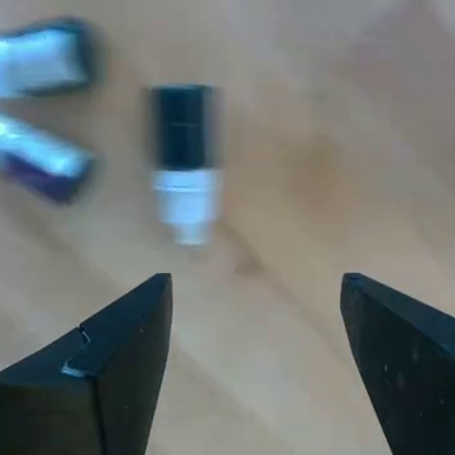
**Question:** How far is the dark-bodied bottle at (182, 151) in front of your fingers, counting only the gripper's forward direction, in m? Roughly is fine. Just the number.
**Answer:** 0.02

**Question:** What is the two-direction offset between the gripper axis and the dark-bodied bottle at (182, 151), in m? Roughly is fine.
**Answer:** 0.02 to the left; 0.03 up

